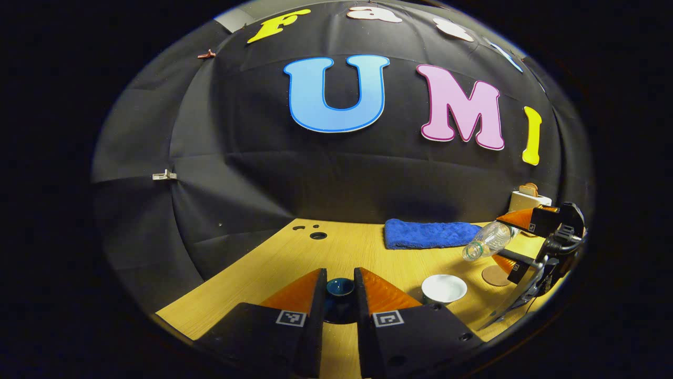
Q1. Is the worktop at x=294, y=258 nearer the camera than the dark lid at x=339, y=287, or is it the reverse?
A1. the dark lid

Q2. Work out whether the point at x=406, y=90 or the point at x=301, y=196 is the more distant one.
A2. the point at x=301, y=196

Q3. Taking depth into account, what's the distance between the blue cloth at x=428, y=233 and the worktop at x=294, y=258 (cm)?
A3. 39.9 cm

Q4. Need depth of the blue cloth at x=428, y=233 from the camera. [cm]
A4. 45.0 cm

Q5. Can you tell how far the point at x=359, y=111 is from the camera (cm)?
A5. 41.3 cm

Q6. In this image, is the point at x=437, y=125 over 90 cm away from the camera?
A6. no

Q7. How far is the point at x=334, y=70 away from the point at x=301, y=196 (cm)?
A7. 48.4 cm

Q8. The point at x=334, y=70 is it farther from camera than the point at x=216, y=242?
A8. no

